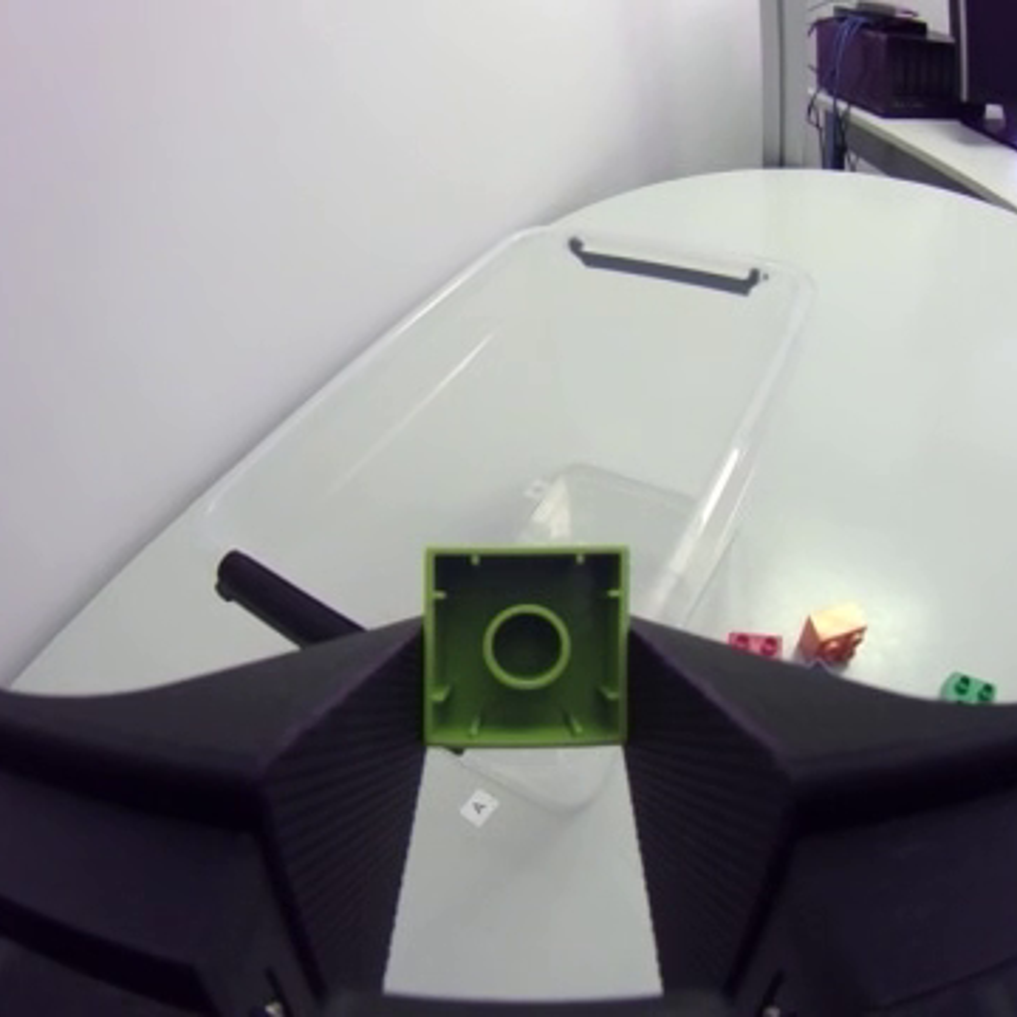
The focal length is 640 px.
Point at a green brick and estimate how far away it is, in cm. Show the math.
Location: (529, 648)
Edge pixels: (525, 549), (525, 747)
Span in the image = 747 - 549 = 198 px
True span ≈ 3.2 cm
Depth = focal length × true span / span in the image = 640 × 3.2 / 198 = 10.3 cm
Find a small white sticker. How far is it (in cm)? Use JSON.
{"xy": [481, 809], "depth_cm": 30.5}
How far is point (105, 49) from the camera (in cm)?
31.9
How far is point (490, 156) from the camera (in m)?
0.702
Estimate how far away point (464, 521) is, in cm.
38.6
